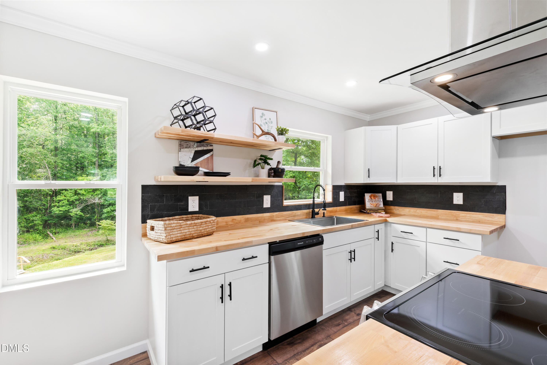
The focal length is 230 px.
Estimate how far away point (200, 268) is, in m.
1.462
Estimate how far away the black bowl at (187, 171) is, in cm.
185.7
